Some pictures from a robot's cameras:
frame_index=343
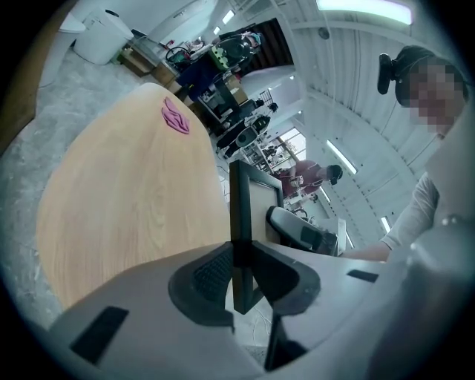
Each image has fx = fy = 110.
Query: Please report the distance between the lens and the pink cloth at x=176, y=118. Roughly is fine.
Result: Maybe 403 mm.
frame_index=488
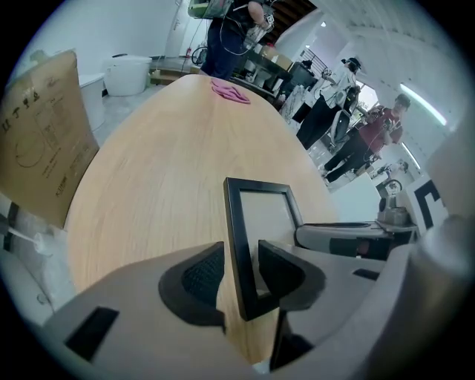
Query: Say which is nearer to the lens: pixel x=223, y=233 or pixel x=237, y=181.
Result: Pretty sure it's pixel x=223, y=233.
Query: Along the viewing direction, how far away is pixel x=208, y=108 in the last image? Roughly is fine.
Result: Depth: 243 mm.
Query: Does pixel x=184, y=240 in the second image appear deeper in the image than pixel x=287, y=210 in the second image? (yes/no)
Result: No
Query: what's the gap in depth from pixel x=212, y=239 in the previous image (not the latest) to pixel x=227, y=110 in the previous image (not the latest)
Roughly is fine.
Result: About 1990 mm.
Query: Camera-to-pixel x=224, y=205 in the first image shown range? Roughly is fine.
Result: Estimated at 454 mm.
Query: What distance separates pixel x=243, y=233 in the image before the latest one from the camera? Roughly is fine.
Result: 100 mm.
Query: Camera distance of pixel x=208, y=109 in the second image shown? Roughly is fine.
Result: The camera is 241 mm from pixel x=208, y=109 in the second image shown.
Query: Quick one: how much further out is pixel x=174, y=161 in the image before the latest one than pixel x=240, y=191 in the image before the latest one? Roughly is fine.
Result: 206 mm farther.
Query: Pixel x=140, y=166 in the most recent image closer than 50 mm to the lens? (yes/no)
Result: No
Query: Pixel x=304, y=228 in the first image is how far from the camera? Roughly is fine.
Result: Maybe 126 mm.
